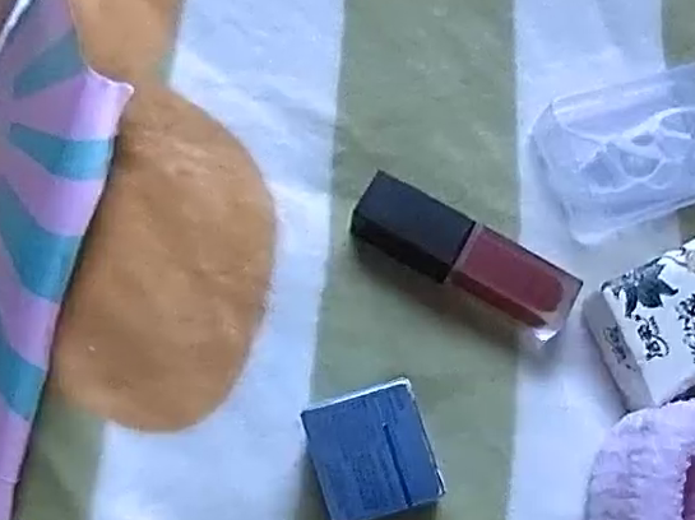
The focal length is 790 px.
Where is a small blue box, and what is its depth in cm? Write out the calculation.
Pixel: (371, 450)
Edge pixels: (350, 392), (390, 517)
Span in pixels = √((390 - 350)² + (517 - 392)²) = 131 px
Physical span ≈ 4.1 cm
Depth = focal length × physical span / span in pixels = 790 × 4.1 / 131 = 24.7 cm
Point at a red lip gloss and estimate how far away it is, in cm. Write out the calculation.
Pixel: (468, 268)
Edge pixels: (358, 202), (569, 308)
Span in pixels = √((569 - 358)² + (308 - 202)²) = 236 px
Physical span ≈ 8.6 cm
Depth = focal length × physical span / span in pixels = 790 × 8.6 / 236 = 28.8 cm
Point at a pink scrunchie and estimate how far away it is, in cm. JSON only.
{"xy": [662, 496], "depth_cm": 23.1}
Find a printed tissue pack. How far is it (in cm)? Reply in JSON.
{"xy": [673, 314], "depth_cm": 28.0}
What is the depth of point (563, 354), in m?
0.291
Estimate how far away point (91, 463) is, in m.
0.264
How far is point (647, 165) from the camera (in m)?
0.312
